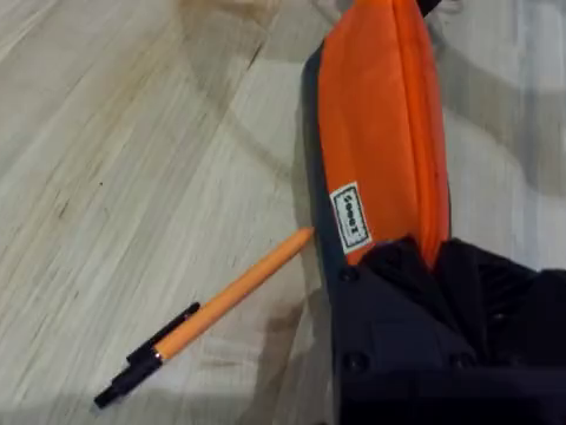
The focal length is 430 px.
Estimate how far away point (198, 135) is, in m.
0.28
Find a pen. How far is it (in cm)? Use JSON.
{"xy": [189, 325], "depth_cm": 22.4}
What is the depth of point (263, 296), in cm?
25.0
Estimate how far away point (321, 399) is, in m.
0.23
